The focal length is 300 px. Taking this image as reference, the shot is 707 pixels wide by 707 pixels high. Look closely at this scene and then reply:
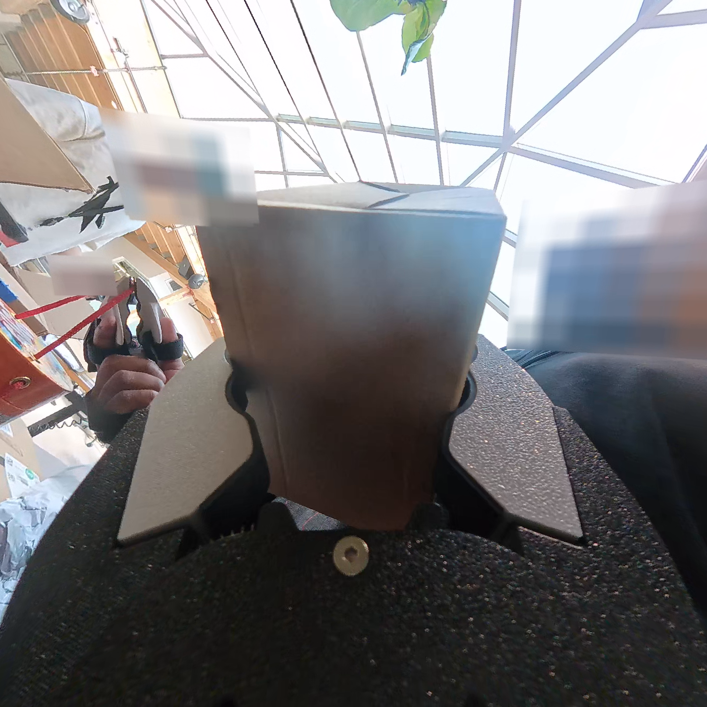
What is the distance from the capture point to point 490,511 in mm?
62

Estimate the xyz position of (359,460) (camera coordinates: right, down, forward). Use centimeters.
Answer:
(0.2, 3.8, 10.7)

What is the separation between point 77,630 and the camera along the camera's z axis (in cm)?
4.5

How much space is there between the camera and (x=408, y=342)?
79mm

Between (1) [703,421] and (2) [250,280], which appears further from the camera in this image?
(1) [703,421]

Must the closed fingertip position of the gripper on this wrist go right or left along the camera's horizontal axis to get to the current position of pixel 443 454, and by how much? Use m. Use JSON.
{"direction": "right", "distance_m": 0.023}

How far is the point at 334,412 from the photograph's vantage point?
9.9 centimetres

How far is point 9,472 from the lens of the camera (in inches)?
20.48

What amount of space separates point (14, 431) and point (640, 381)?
1.06 m

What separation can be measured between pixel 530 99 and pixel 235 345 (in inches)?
155.29

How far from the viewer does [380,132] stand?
420.7 centimetres

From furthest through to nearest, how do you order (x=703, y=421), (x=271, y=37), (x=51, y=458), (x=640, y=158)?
(x=271, y=37) > (x=640, y=158) > (x=51, y=458) > (x=703, y=421)

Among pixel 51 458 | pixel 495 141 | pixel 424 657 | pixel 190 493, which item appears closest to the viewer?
pixel 424 657

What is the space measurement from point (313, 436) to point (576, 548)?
3.00 inches

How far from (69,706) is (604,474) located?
0.10 m

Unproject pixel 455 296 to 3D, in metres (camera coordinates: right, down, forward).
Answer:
(0.024, -0.013, 0.070)

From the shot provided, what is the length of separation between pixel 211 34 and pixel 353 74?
9.246ft

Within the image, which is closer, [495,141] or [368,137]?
[495,141]

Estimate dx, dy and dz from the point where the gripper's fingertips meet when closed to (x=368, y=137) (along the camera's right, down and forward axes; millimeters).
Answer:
(233, -3271, 4361)

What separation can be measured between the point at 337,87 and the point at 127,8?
12.099ft

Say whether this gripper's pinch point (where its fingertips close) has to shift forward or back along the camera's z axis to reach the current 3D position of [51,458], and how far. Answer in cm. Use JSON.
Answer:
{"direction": "forward", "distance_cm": 77.6}

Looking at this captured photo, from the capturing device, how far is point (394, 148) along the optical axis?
14.297 feet

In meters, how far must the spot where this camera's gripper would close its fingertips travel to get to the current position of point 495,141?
4.26

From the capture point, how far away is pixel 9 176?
254 millimetres

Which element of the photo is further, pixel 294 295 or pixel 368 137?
pixel 368 137

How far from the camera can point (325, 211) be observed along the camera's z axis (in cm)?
6.8

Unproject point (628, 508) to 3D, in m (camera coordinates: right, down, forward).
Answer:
(0.056, 0.032, 0.060)
